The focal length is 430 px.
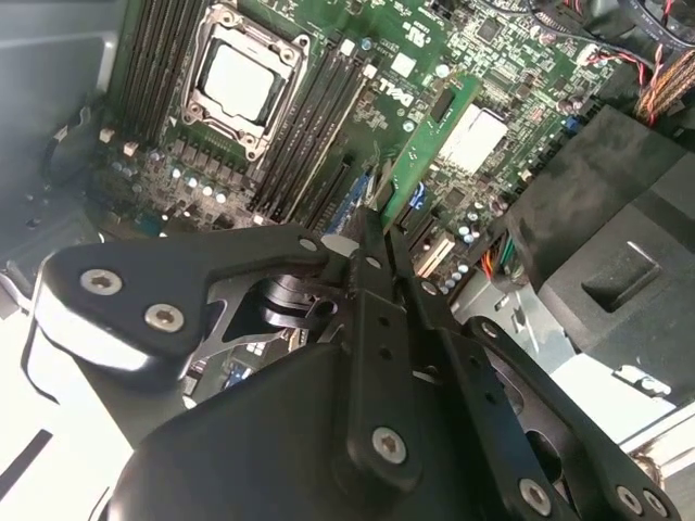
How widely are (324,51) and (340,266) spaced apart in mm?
218

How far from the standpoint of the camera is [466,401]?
0.272ft

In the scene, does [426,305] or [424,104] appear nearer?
[426,305]

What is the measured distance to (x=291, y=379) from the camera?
0.079 metres

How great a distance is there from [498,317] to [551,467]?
0.216m

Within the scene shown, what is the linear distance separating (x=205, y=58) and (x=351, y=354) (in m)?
0.290

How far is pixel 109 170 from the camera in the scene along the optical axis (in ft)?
1.202

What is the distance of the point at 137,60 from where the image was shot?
0.313 meters

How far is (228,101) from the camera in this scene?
1.034 feet

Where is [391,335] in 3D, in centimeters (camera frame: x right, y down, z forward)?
(1.0, 1.7, 9.2)

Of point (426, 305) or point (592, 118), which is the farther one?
point (592, 118)

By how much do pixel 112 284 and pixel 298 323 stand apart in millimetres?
50

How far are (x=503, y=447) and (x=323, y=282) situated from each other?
2.48 inches

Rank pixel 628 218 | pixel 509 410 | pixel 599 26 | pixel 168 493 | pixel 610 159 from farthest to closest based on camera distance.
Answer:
pixel 599 26 → pixel 610 159 → pixel 628 218 → pixel 509 410 → pixel 168 493

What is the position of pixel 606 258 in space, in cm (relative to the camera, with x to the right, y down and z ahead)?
(12.9, 0.1, 21.1)

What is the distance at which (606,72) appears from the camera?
28.0 cm

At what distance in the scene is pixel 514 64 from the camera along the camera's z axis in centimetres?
28.4

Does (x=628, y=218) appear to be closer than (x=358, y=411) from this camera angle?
No

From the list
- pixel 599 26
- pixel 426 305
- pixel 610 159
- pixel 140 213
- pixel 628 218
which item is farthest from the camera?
pixel 140 213

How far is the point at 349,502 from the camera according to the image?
2.46 inches

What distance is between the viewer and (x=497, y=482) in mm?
67

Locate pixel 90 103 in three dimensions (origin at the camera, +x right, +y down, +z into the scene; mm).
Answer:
(-195, -118, 326)

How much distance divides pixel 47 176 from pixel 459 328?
0.327m
